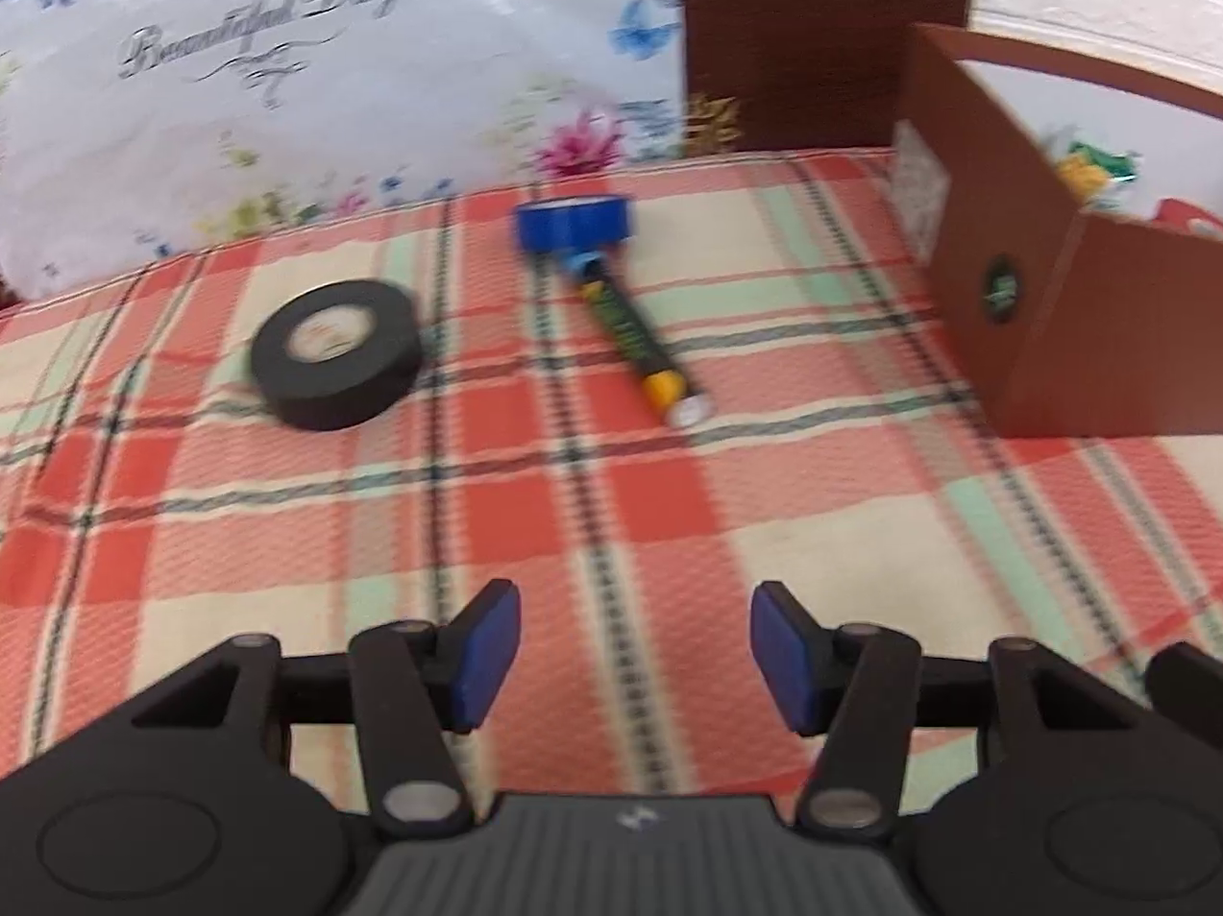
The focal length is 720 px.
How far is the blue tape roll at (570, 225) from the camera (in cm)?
30.6
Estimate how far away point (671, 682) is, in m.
0.17
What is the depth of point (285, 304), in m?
0.27
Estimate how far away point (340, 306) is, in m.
0.27
